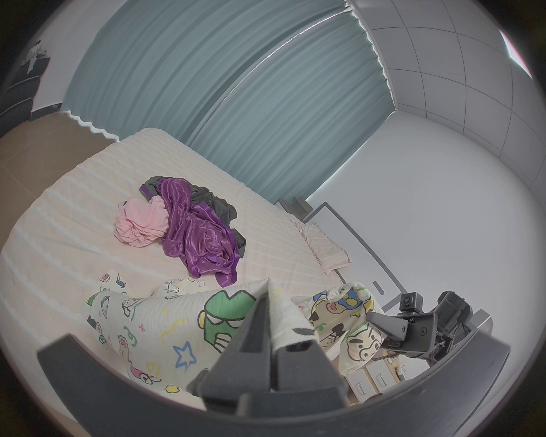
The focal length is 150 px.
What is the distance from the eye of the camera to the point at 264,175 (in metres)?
1.735

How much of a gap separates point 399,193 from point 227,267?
182.7cm

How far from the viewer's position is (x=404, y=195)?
4.085 ft

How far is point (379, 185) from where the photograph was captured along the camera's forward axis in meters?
1.493

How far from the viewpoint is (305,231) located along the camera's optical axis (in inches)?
60.40

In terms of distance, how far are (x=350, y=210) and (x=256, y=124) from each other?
1.432 metres

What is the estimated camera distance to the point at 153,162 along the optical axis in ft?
1.799

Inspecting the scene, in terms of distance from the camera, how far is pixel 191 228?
38.6 centimetres

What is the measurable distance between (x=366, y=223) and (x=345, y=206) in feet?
1.189

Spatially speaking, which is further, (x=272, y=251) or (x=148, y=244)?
(x=272, y=251)

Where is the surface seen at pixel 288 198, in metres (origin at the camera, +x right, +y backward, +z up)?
(0.247, -2.143, 0.294)

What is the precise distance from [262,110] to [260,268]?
141.6 centimetres

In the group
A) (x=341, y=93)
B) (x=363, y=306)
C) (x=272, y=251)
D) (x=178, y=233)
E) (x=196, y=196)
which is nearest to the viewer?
(x=363, y=306)

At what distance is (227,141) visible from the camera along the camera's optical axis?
133.1 centimetres

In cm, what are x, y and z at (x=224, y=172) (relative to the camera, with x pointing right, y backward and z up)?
(-41.7, -122.6, 40.5)

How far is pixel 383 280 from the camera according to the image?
3.621 ft

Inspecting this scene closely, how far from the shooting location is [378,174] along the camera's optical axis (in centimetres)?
155.1

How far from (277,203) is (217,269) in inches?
70.08

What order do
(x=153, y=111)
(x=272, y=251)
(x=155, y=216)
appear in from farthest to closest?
1. (x=153, y=111)
2. (x=272, y=251)
3. (x=155, y=216)

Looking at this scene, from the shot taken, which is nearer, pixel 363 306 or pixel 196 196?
pixel 363 306

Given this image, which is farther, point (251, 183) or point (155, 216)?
point (251, 183)

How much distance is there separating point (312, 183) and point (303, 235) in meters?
0.960

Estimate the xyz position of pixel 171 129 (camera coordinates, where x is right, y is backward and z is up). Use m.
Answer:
(-0.916, -1.052, 0.814)
